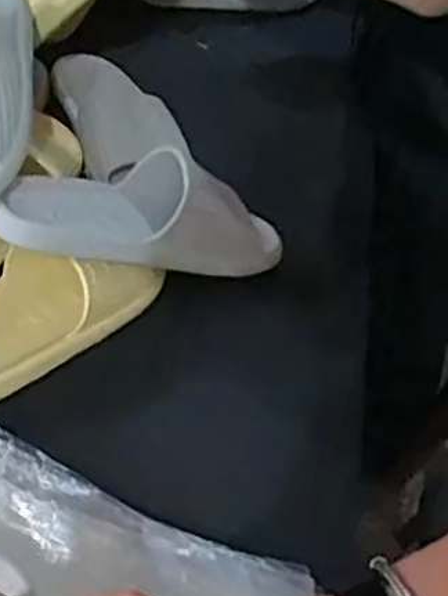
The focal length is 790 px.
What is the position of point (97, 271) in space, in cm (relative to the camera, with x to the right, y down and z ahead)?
(-10.2, -2.1, 63.0)

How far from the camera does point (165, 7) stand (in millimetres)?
1115

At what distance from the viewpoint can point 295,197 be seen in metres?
1.068

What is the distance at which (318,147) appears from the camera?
0.999 m

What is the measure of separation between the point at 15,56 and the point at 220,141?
0.448 m

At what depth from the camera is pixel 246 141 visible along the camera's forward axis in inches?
41.00

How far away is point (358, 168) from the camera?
1.002 meters

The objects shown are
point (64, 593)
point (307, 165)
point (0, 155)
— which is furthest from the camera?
point (307, 165)

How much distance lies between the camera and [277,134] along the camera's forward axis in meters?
1.008

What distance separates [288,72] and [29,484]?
25.44 inches

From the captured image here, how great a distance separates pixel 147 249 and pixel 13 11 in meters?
0.266

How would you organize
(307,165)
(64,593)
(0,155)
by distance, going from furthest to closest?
(307,165), (0,155), (64,593)

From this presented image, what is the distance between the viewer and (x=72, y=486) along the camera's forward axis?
0.526m

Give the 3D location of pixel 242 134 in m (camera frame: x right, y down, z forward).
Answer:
(0.025, -0.219, 1.045)

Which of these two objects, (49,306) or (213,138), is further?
(213,138)

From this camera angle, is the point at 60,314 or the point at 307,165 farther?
the point at 307,165

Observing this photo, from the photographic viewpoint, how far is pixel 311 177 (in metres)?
1.034

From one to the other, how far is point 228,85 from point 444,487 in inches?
24.25

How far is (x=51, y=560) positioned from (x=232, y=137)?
687mm

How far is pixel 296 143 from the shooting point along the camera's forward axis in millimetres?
1006

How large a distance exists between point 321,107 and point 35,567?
67.2 centimetres

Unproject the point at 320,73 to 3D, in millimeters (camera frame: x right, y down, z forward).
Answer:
(118, -274, 953)

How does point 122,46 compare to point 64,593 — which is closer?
point 64,593
